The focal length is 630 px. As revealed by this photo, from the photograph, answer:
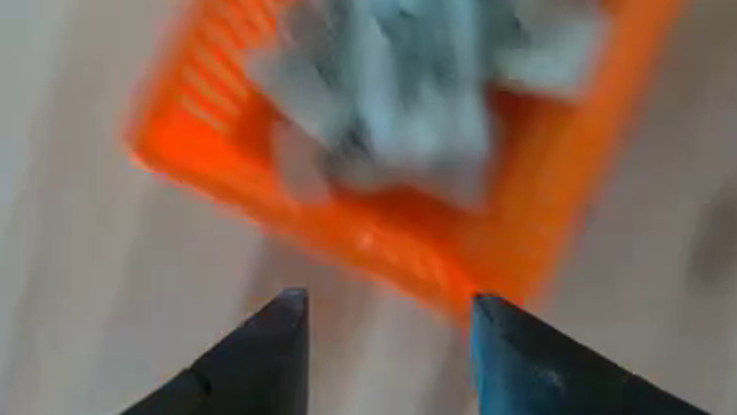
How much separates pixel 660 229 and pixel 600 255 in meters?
0.02

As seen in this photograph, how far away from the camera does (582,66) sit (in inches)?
7.29

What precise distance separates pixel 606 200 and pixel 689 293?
0.143 feet

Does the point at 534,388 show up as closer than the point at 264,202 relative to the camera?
Yes

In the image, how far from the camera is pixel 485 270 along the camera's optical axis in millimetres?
191

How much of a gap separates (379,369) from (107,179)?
0.12 m

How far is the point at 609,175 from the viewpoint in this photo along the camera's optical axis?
221 millimetres

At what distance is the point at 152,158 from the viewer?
0.16 meters

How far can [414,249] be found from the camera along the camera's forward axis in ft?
0.67

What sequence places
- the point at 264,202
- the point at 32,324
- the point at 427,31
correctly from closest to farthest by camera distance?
1. the point at 264,202
2. the point at 427,31
3. the point at 32,324

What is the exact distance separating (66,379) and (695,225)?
0.738 ft

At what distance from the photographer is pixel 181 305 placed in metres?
0.21

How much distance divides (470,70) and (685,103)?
86 mm

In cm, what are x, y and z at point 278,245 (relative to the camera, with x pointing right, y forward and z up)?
(-3.1, 21.6, -1.3)

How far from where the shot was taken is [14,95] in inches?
8.43

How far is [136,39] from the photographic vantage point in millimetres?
216

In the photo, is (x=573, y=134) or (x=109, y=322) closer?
(x=573, y=134)

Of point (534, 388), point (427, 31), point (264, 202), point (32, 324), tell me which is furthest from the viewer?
point (32, 324)

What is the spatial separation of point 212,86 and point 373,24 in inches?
1.97

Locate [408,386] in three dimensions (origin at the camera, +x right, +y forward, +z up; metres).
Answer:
(0.014, 0.217, -0.062)

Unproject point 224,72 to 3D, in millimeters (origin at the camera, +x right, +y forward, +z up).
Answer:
(-42, 182, 39)

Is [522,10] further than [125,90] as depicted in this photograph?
No

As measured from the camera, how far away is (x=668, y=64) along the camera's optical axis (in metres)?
0.22
